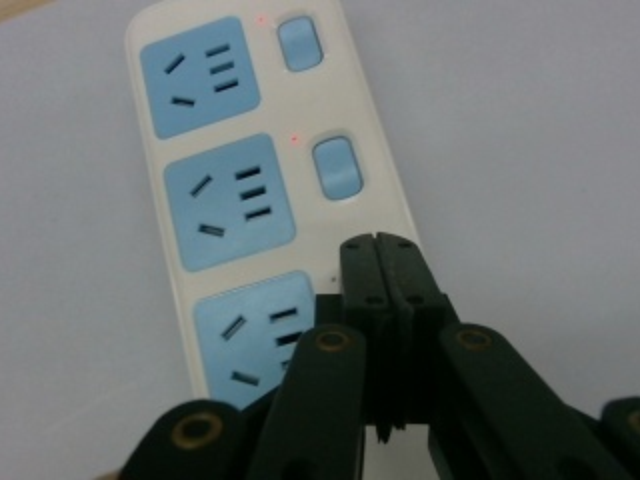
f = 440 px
Report the depth value at the power strip at (x=217, y=201). (Unit: cm) 12.6 cm
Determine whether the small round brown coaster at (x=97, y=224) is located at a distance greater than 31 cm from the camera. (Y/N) not visible
What distance separates point (x=471, y=265) from the camera, in cm? 13.9 cm
